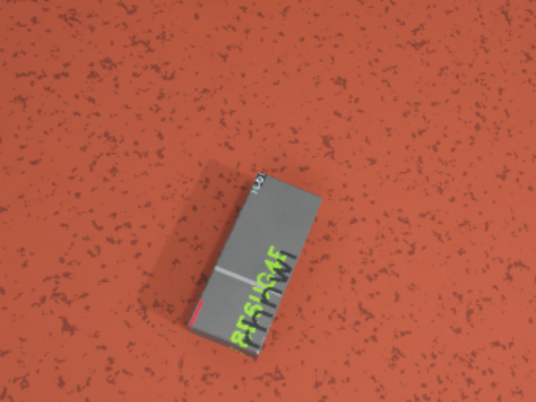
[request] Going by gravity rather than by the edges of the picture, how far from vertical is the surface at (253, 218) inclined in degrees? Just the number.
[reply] 90
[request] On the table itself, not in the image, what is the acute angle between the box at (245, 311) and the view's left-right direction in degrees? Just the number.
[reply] 67
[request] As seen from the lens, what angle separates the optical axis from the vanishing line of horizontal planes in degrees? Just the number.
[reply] 67
